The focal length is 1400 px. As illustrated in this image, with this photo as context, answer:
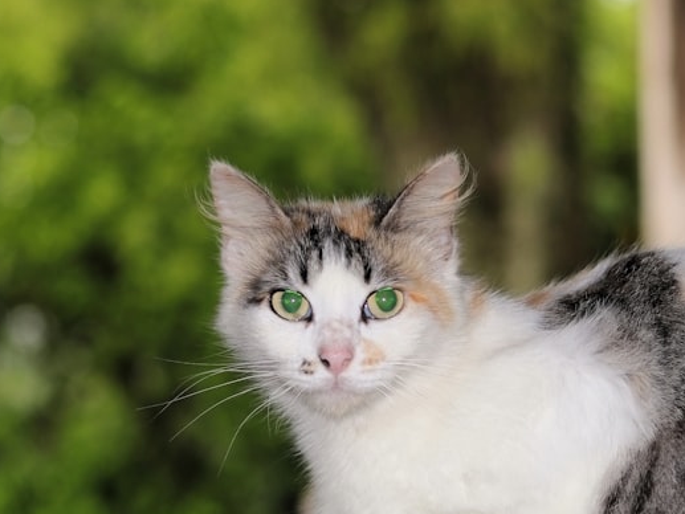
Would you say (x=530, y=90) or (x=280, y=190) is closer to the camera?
(x=530, y=90)

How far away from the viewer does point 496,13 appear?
7.22m

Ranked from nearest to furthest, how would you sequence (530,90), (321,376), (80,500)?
(321,376)
(530,90)
(80,500)

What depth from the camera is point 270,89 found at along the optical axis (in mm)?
8392

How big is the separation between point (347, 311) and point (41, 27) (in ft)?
19.8

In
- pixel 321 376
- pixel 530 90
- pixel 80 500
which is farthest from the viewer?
pixel 80 500

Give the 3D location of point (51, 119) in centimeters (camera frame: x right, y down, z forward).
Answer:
(-201, -95, 976)

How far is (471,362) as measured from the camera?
2518 millimetres

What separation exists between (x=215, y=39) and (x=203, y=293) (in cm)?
182

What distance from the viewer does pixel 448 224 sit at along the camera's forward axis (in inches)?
105

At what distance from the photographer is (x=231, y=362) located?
2.86m

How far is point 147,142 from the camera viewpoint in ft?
31.2

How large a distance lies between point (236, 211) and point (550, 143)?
15.4 ft

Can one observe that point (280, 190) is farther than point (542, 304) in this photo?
Yes

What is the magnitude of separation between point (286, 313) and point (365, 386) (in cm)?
21

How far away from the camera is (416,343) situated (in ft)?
8.08

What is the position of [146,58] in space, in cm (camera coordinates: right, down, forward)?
(-137, -139, 990)

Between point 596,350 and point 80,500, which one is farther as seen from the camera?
point 80,500

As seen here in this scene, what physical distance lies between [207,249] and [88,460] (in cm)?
160

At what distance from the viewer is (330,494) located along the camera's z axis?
2.58 metres

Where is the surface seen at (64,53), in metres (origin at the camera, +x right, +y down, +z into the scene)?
(-1.89, -1.38, 9.61)

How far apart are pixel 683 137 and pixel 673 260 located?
132 inches

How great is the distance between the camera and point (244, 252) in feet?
8.85
